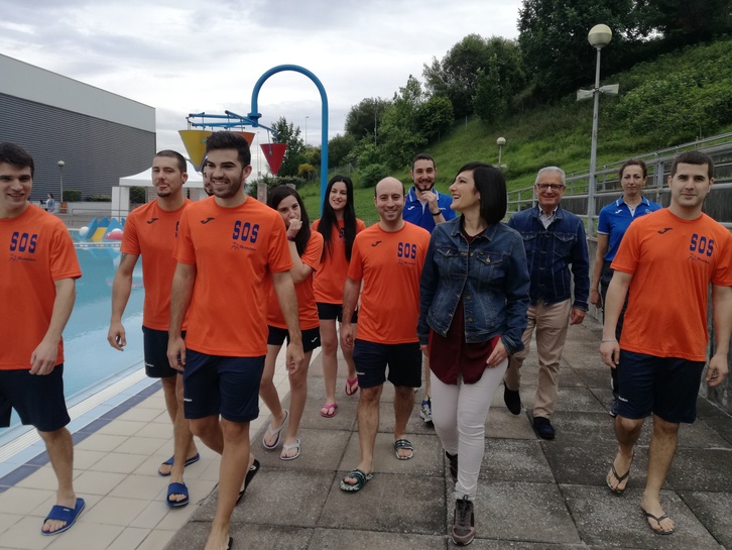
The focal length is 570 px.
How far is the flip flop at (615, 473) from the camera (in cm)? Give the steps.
Edge pixels: (633, 451), (619, 495)
Real span ≈ 25.0 cm
Span in the image = √((633 - 619)² + (495 - 451)²) = 46 px
Depth = focal length · real span / span in the image = 570 · 25.0 / 46 = 309.8 cm
